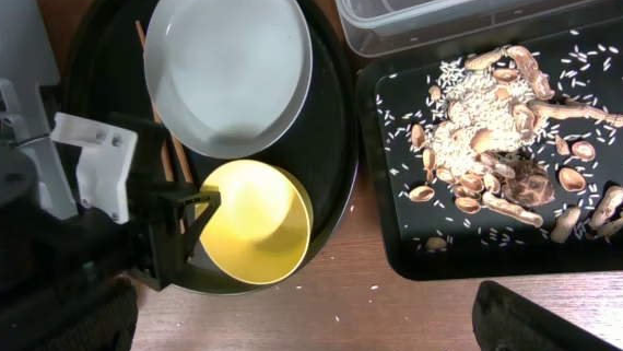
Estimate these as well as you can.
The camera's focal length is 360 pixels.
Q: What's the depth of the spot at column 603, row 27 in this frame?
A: 0.263m
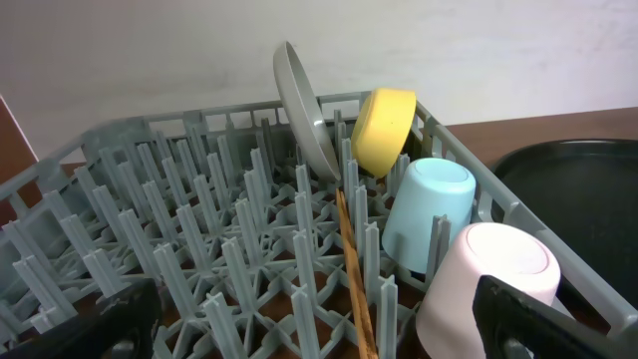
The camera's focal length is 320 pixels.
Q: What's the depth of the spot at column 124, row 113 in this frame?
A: 0.589m
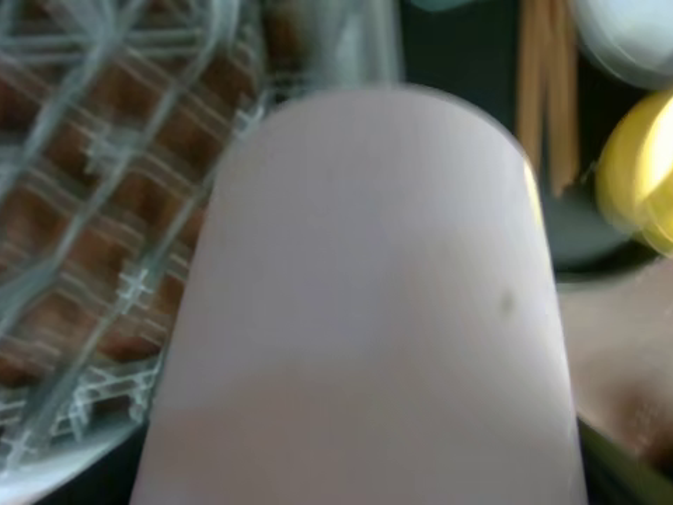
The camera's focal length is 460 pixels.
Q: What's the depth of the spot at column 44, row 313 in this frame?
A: 0.251m
